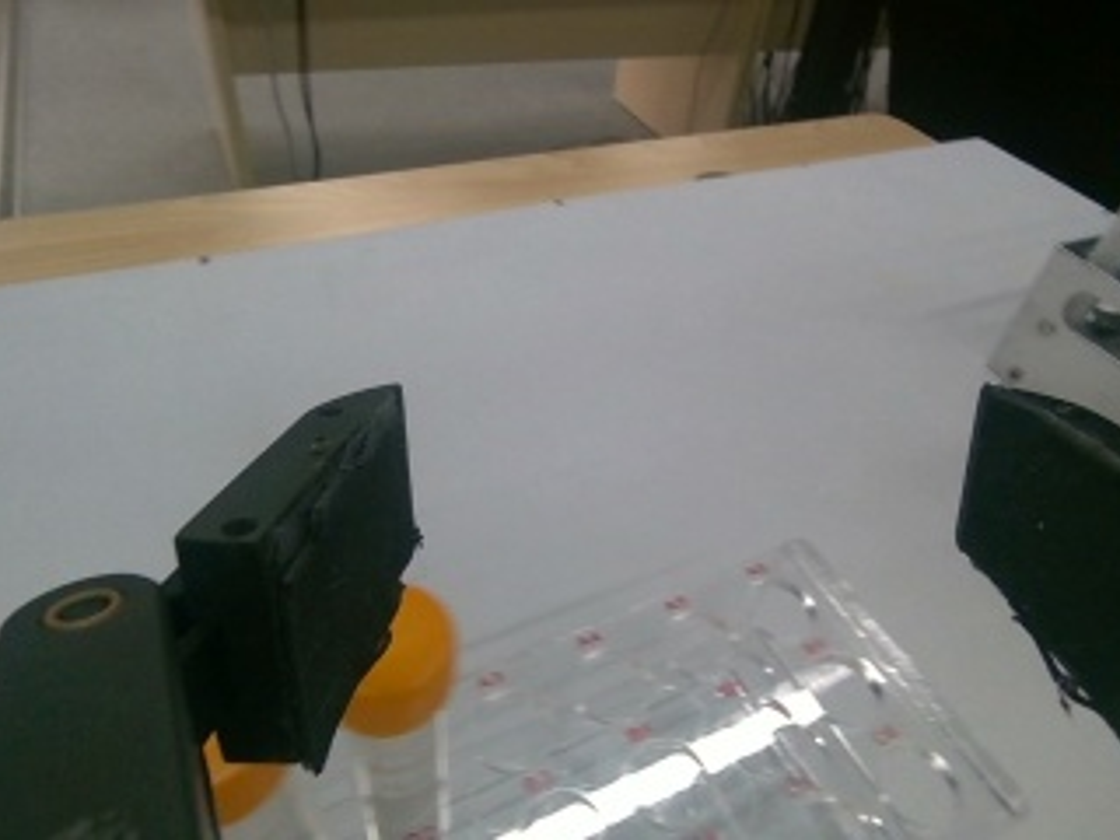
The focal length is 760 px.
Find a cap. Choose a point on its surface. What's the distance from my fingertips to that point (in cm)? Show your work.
Where the fingertips would meet: at (675, 433), depth ≈ 11.2 cm
Cap: at (400, 694), depth ≈ 11.3 cm
Forward = object depth − fingertip depth = 11.3 − 11.2 = 0.1 cm
Right of the fingertips ≈ -4.1 cm
Down from the fingertips ≈ 3.9 cm
Total distance = √(forward² + right² + down²) = √(0.1² + (-4.1)² + 3.9²) = 5.7 cm
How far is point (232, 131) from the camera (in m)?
1.461
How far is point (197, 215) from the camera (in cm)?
43.9
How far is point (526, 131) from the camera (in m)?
2.132
